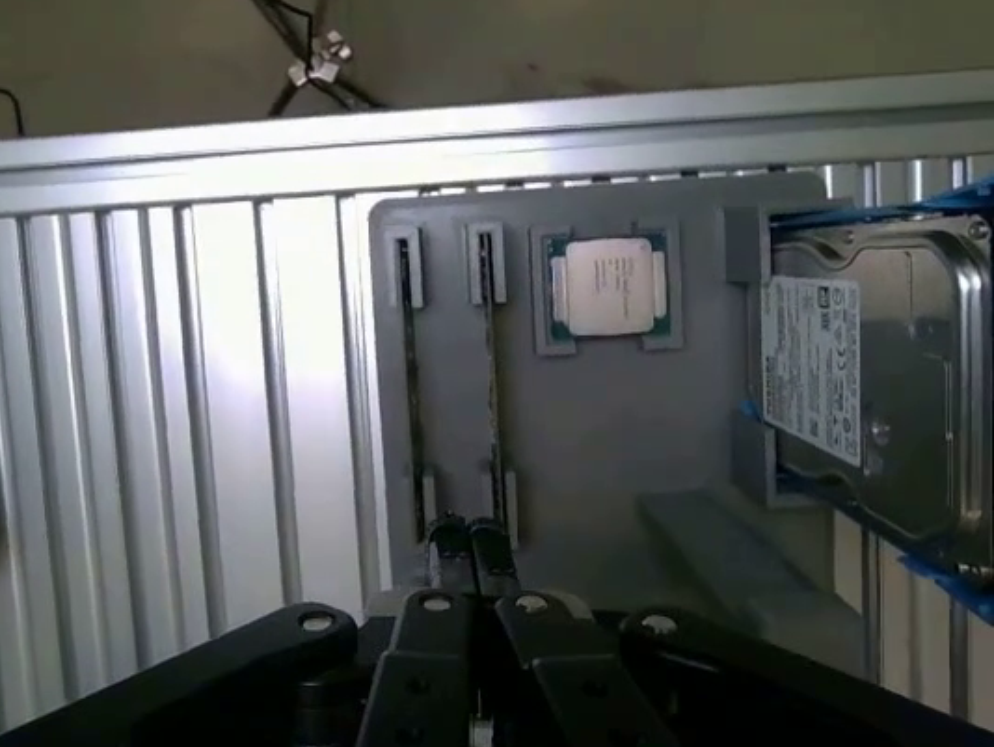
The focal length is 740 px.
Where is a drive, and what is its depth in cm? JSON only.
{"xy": [873, 369], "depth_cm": 22.7}
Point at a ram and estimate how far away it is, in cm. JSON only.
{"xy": [492, 369], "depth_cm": 33.1}
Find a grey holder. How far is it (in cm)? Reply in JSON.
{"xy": [604, 444], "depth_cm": 33.8}
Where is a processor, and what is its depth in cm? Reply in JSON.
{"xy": [607, 284], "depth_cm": 31.9}
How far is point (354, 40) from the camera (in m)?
1.17
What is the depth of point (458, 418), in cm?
33.9
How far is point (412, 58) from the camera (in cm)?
116.4
